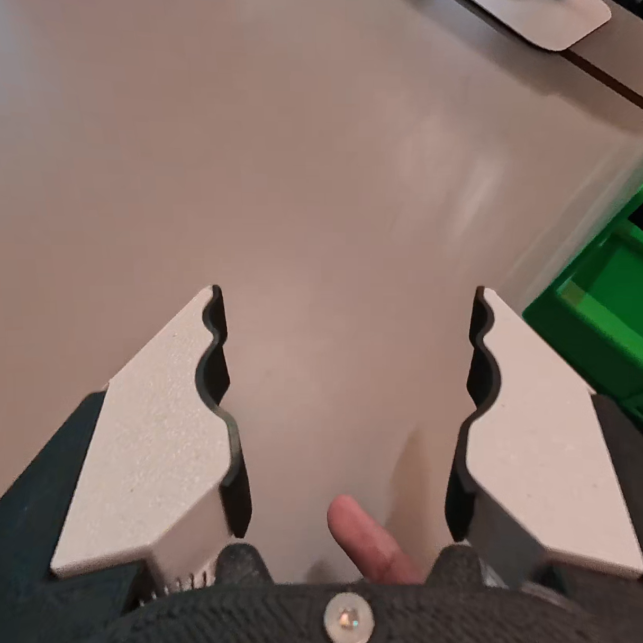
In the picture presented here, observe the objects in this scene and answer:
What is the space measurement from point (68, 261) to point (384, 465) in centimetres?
17.5

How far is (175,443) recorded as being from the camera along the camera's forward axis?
78 millimetres

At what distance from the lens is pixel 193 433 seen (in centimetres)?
8.0

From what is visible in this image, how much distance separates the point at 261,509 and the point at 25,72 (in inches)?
10.96

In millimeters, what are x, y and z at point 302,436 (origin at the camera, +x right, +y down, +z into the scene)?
(-7, 51, 190)

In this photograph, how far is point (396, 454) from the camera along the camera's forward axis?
0.19m

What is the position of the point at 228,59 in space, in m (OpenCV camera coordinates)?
(-0.062, -0.180, 0.299)

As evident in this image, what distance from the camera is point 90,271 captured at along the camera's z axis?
8.25 inches

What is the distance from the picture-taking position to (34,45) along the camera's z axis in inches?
10.69

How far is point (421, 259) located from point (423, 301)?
29mm

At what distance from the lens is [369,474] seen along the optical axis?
0.19 meters

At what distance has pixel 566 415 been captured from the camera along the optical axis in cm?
7.9

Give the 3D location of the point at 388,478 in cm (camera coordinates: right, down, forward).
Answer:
(3.0, 7.0, 18.7)

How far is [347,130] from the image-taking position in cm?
28.8

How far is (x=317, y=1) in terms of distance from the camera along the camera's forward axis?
0.35 metres
